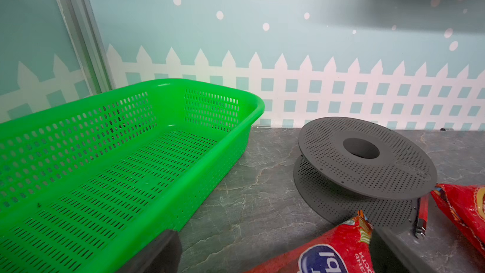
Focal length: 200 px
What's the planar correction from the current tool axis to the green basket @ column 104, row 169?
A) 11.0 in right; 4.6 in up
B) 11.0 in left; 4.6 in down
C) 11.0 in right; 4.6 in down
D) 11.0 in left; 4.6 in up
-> B) 11.0 in left; 4.6 in down
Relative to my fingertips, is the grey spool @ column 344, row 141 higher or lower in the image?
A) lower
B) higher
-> B) higher
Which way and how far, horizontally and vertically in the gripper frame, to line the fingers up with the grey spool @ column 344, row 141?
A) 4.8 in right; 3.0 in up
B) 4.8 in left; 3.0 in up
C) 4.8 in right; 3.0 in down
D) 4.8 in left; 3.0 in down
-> C) 4.8 in right; 3.0 in down
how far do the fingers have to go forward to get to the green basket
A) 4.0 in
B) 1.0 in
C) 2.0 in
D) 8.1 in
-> D) 8.1 in
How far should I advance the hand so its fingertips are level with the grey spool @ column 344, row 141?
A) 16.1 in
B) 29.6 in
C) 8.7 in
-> C) 8.7 in
